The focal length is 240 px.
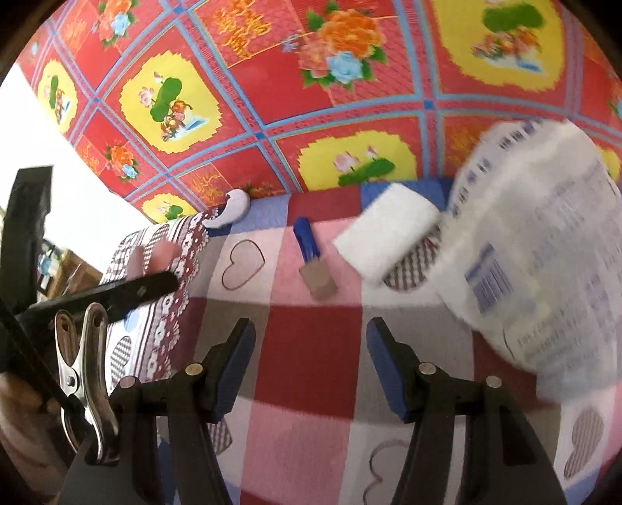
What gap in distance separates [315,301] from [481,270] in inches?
4.57

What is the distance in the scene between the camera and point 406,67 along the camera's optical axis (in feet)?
0.380

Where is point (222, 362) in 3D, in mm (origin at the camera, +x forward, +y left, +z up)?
(81, 34, -39)

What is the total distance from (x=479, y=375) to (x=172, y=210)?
0.410m

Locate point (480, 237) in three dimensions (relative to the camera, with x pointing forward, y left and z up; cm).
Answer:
(11.1, -9.6, 1.3)

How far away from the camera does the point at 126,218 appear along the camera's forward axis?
1.216 ft

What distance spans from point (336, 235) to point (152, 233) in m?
0.322

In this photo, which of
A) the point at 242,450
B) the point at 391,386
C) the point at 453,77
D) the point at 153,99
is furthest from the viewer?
the point at 153,99

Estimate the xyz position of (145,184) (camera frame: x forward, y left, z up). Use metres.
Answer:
(0.267, 0.233, 0.106)

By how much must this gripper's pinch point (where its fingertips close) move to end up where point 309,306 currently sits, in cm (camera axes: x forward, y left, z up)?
(4.6, 0.3, 0.2)

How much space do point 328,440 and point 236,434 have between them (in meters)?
0.072

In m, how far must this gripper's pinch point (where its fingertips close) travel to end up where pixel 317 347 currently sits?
0.036

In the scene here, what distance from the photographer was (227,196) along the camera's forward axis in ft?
0.888

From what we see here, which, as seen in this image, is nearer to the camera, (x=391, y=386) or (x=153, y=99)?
(x=391, y=386)

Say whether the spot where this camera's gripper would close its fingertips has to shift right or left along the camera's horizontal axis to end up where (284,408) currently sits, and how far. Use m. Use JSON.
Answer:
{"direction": "left", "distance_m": 0.020}

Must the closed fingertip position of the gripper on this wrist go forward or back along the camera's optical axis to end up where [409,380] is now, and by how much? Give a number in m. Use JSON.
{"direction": "back", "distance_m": 0.058}

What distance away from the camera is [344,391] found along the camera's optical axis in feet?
0.441

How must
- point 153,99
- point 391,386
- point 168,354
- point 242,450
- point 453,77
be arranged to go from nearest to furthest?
point 391,386 → point 453,77 → point 242,450 → point 153,99 → point 168,354

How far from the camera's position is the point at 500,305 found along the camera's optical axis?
0.313 ft

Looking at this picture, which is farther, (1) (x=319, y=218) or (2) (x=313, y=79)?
(1) (x=319, y=218)

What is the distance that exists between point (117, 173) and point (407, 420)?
0.398m

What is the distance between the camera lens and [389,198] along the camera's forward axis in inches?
6.96

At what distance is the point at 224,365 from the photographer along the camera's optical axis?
0.080 meters

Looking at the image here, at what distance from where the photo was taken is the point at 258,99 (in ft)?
0.524

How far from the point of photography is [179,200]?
0.297 meters

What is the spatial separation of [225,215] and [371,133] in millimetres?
181
